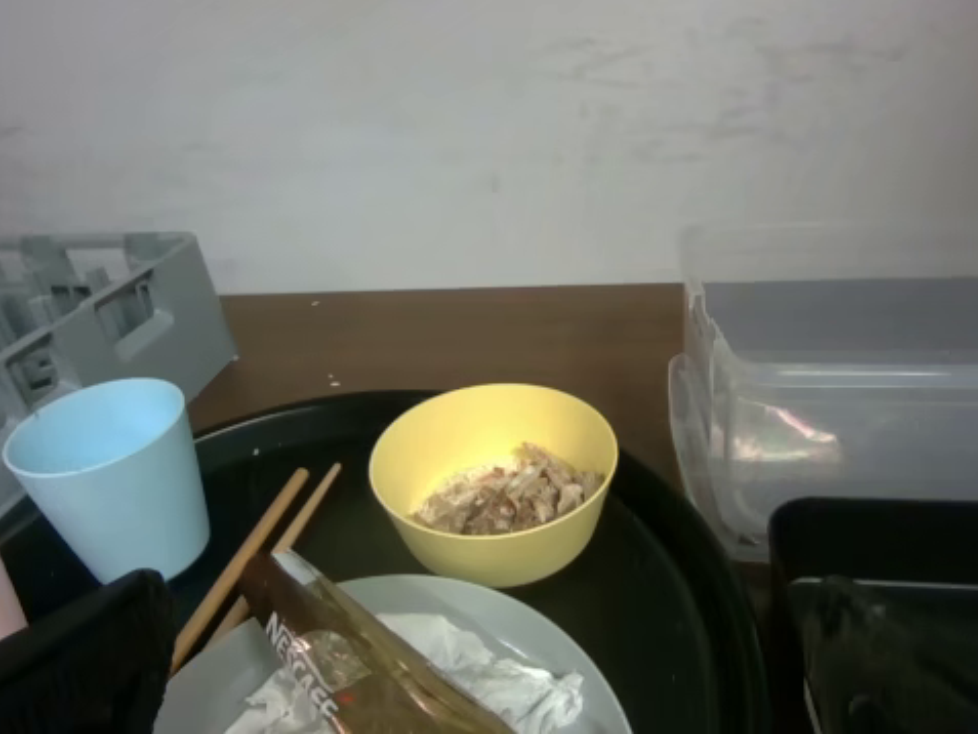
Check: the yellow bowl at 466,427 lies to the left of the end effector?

Yes

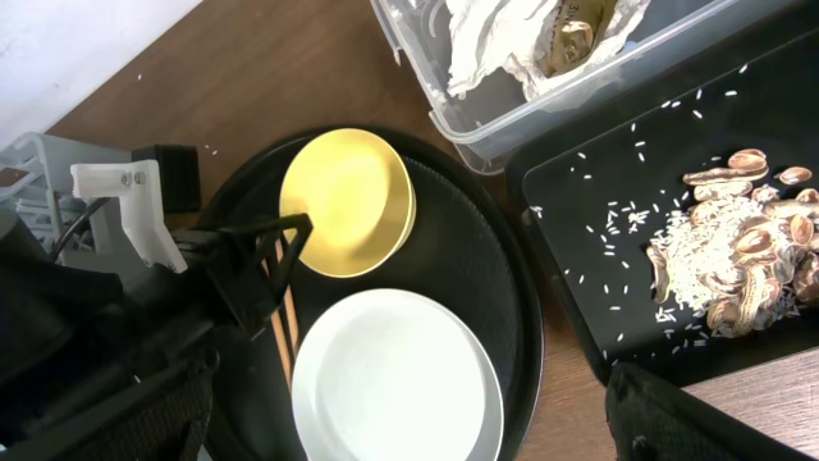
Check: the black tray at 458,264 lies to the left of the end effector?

No

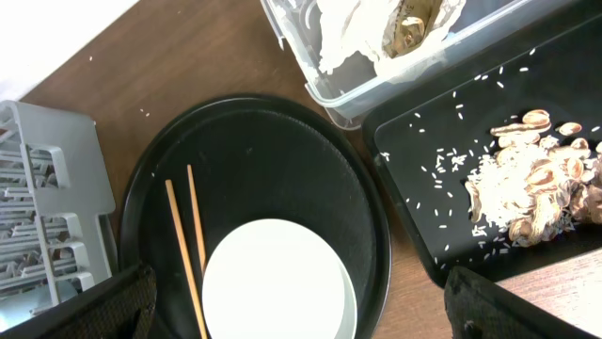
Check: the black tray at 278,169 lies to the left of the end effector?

Yes

